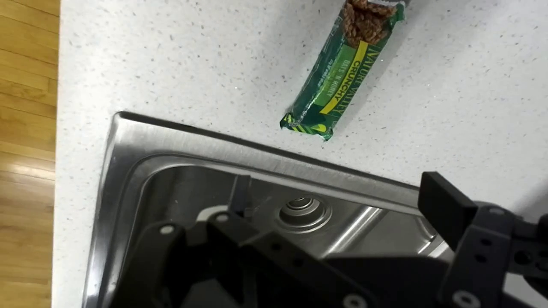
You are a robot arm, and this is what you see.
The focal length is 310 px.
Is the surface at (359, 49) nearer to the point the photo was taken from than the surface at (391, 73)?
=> yep
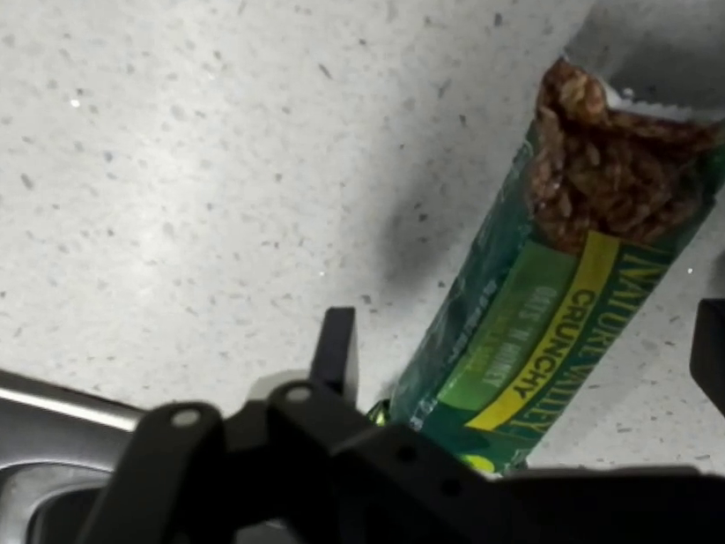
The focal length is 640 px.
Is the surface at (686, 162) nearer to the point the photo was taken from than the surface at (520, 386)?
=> yep
